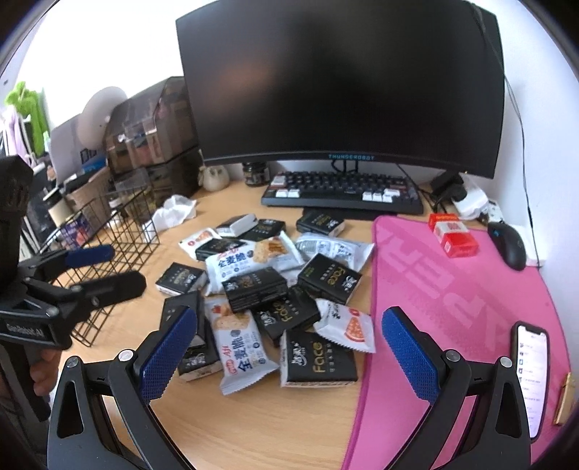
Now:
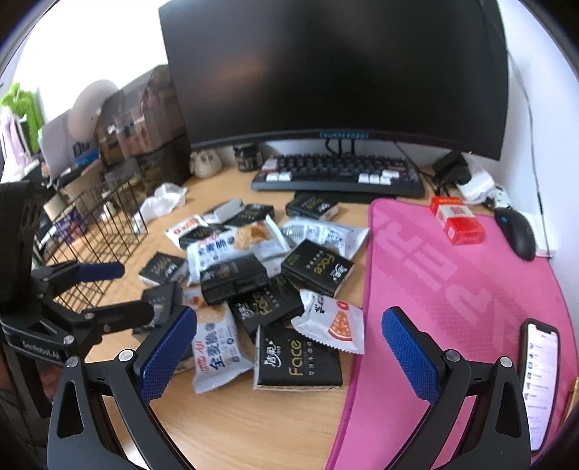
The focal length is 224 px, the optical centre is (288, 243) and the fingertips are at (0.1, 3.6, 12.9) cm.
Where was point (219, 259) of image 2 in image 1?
[240, 271]
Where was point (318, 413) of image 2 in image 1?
[337, 406]
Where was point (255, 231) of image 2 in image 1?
[272, 246]
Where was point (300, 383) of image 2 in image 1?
[323, 378]
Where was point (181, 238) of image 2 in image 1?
[198, 250]
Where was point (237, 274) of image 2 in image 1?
[260, 285]
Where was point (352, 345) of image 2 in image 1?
[365, 345]
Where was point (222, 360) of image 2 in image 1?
[249, 362]
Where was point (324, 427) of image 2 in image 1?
[342, 419]
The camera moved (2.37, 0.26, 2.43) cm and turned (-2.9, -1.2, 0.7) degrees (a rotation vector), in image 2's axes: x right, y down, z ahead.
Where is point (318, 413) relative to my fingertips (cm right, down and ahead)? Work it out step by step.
Same point in image 1: (337, 406)
Lens distortion: too large to triangulate
Depth by eye ≈ 13.5 cm
Right of the camera ≈ 2.4 cm
Down from the camera ≈ 13.1 cm
From the fingertips = (right, down, depth) - fingertips = (2.4, 13.1, 13.5) - (0.1, 3.6, 12.9) = (2.3, 9.5, 0.6) cm
If I closed now, would that point be between the fingertips? no
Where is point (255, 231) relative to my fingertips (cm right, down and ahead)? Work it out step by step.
Same point in image 1: (272, 246)
Lens distortion: small
With the camera's turn undone = (272, 246) rotated by (2.9, 1.2, -0.7) degrees = (277, 235)
Shift in x = 277 - 255 = 22 px
Pixels from centre = 277 - 288 = -11 px
Depth = (focal length × move right - pixels from centre × move ahead) / shift = (224 × 2.37 - (-11) × 2.43) / 22 = (530.88 - (-26.73)) / 22 = 557.61 / 22 = 25.3 cm
Right of the camera = (x - centre x) × depth / focal length = (255 - 288) × 25.3 / 224 = -3.7 cm
Down from the camera = (y - centre y) × depth / focal length = (231 - 243) × 25.3 / 224 = -1.4 cm
From the fingertips = (right, down, depth) - fingertips = (-3.7, -1.4, 25.3) - (0.1, 3.6, 12.9) = (-3.8, -5.0, 12.4) cm
If I closed now, would that point be between the fingertips? no
